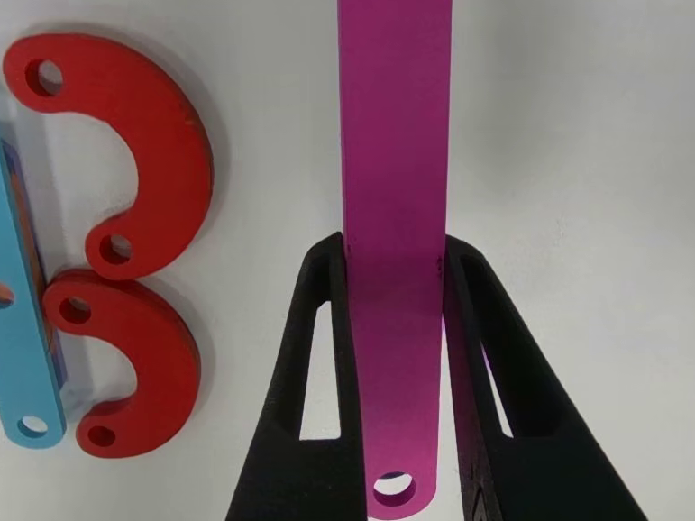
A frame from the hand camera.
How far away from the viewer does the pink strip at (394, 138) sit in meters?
0.110m.

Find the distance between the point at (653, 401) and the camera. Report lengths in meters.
0.211m.

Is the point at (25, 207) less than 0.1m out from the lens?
No.

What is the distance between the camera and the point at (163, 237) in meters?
0.173m.

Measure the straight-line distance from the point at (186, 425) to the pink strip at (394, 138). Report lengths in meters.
0.146m.

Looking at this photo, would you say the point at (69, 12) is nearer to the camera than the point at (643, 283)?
Yes.

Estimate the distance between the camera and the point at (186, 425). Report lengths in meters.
0.209m.

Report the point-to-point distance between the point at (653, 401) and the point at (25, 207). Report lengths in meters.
0.223m.

